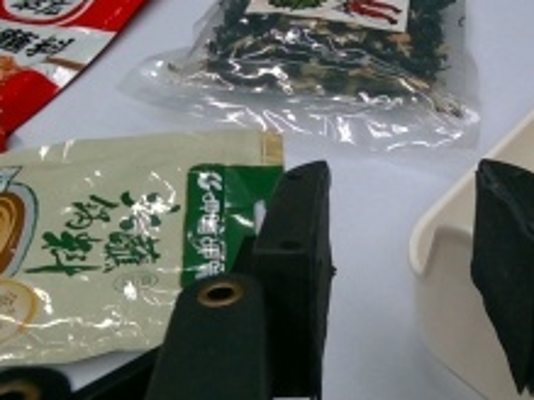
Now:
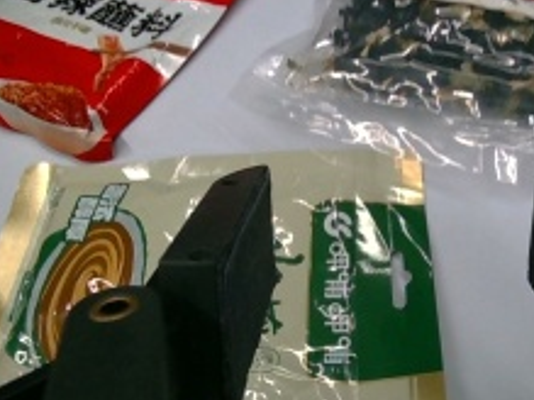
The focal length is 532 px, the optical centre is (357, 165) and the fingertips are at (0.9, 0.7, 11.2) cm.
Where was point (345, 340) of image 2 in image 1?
[215, 263]
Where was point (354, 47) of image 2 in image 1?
[224, 51]
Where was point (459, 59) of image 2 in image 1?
[308, 55]
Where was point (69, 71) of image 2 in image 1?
out of view
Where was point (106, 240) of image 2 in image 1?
out of view
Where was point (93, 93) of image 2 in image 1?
out of view
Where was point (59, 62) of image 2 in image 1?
out of view
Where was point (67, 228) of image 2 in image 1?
out of view
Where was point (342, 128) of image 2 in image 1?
[214, 111]
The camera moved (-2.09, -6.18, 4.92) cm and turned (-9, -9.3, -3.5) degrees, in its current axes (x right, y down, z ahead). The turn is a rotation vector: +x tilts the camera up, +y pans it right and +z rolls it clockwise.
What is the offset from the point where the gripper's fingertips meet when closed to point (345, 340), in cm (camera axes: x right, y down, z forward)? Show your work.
Match in image 1: (215, 263)
Lens distortion: small
Corrected for the turn = (215, 263) rotated by (9, 9.3, 3.5) degrees = (303, 171)
Disparity in y = 171 − 340 = -169 px
Pixels from centre = 171 − 165 = 6 px
Depth = (focal length × move down − pixels from centre × move ahead) / disparity = (532 × (-6.18) − 6 × 4.92) / (-169) = (-3287.76 − 29.52) / (-169) = -3317.28 / (-169) = 19.6 cm
Right of the camera = (x − centre x) × depth / focal length = (345 − 357) × 19.6 / 532 = -0.4 cm
Down from the camera = (y − centre y) × depth / focal length = (340 − 165) × 19.6 / 532 = 6.4 cm
Offset = (right, down, depth) − fingertips = (-0.4, 6.4, 19.6) − (0.9, 0.7, 11.2) = (-1.3, 5.7, 8.4) cm
Between the fingers? no
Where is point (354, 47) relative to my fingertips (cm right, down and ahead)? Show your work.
Match in image 1: (224, 51)
Lens distortion: small
Corrected for the turn = (224, 51) rotated by (9, 9.3, 3.5) degrees = (319, -42)
Disparity in y = -42 − 47 = -89 px
Pixels from centre = -42 − 165 = -207 px
Depth = (focal length × move down − pixels from centre × move ahead) / disparity = (532 × (-6.18) − (-207) × 4.92) / (-89) = (-3287.76 − (-1018.44)) / (-89) = -2269.32 / (-89) = 25.5 cm
Right of the camera = (x − centre x) × depth / focal length = (354 − 357) × 25.5 / 532 = -0.1 cm
Down from the camera = (y − centre y) × depth / focal length = (47 − 165) × 25.5 / 532 = -5.7 cm
Offset = (right, down, depth) − fingertips = (-0.1, -5.7, 25.5) − (0.9, 0.7, 11.2) = (-1.0, -6.4, 14.3) cm
Between the fingers? no
